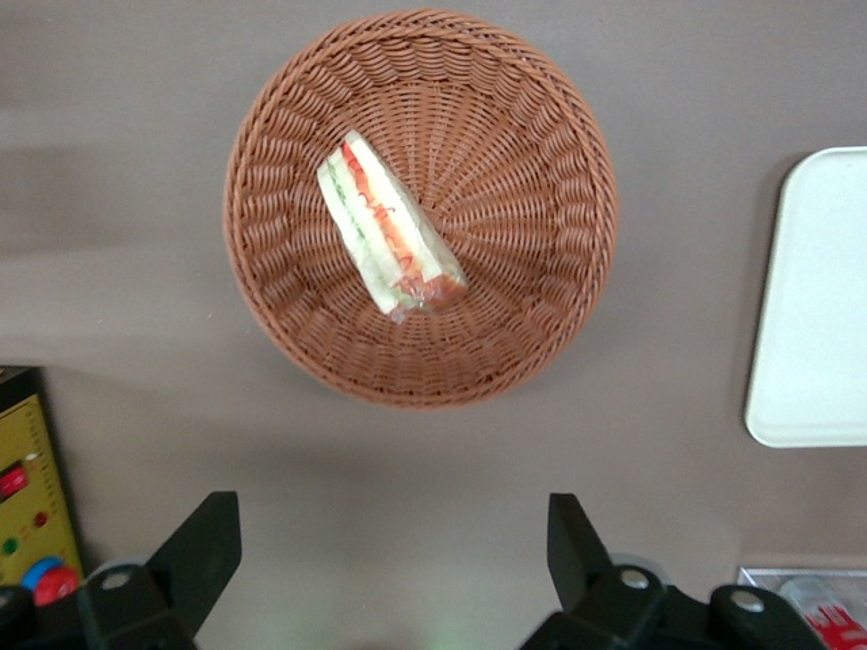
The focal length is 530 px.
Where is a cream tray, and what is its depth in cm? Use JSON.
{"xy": [813, 297], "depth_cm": 45.2}
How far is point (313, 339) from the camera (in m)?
0.438
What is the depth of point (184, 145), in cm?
42.8
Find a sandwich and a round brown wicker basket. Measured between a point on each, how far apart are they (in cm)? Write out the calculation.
Sandwich: at (390, 230), depth: about 34.4 cm
Round brown wicker basket: at (542, 272), depth: about 43.9 cm
Gap in the image plane: about 11.9 cm
Depth gap = 43.9 - 34.4 = 9.5 cm
Distance = sqrt(gap in the image plane^2 + depth gap^2) = sqrt(11.9^2 + 9.5^2) = 15.2 cm
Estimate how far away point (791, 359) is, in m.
0.470
